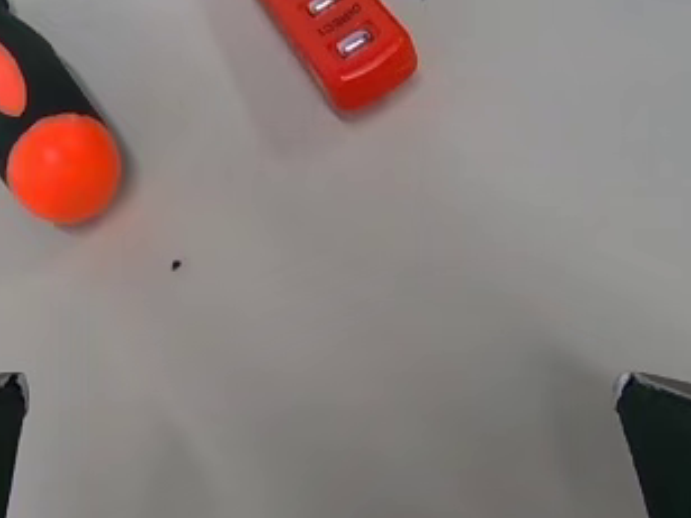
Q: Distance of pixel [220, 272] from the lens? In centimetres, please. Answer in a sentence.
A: The z-distance from the camera to pixel [220, 272] is 15 cm.
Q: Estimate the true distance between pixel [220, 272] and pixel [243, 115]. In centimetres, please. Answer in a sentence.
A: The real-world distance between pixel [220, 272] and pixel [243, 115] is approximately 3 cm.
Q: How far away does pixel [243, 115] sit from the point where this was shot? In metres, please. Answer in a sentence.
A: The camera is separated from pixel [243, 115] by 0.17 m.
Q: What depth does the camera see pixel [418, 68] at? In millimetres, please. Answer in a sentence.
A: In camera coordinates, pixel [418, 68] has a depth of 164 mm.
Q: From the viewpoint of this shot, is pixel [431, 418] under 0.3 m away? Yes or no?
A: yes
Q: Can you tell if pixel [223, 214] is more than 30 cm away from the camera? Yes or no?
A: no
